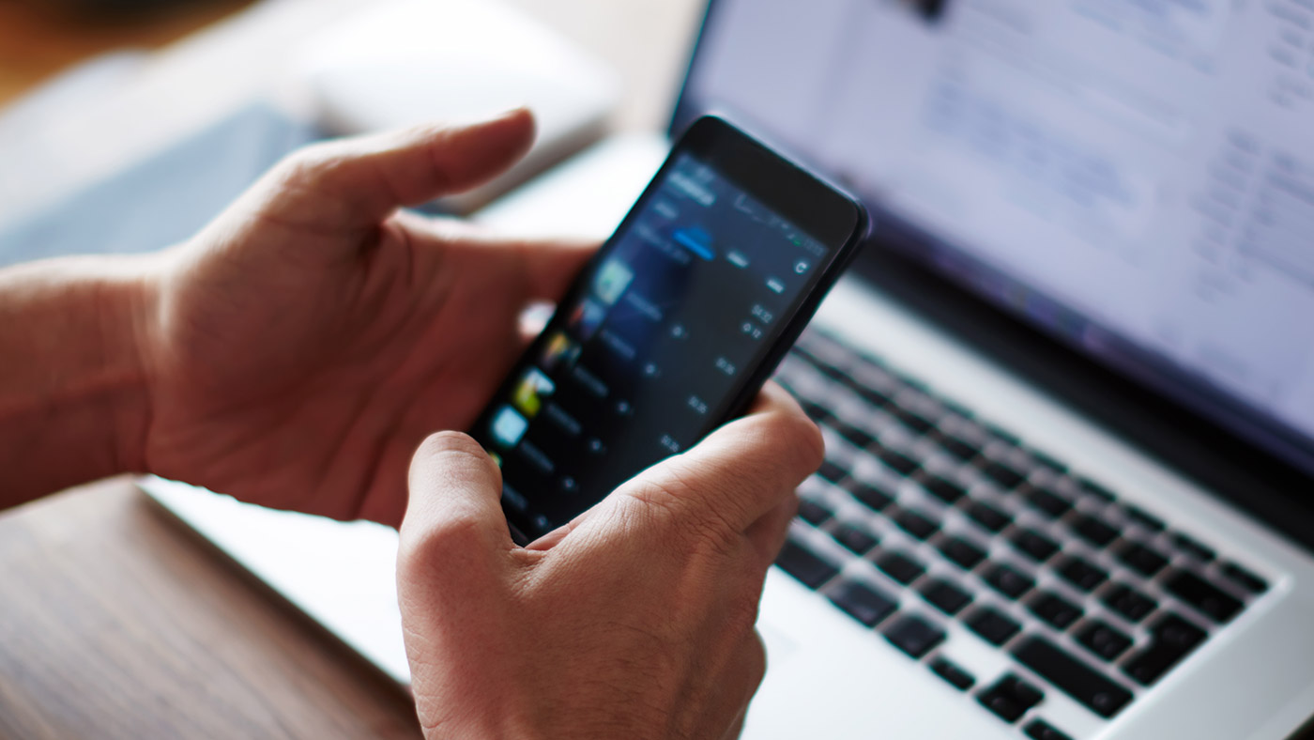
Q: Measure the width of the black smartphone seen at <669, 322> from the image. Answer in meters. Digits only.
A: 0.060
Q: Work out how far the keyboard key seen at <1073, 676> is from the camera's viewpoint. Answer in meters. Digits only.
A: 0.443
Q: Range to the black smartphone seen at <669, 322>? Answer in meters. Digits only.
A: 0.455
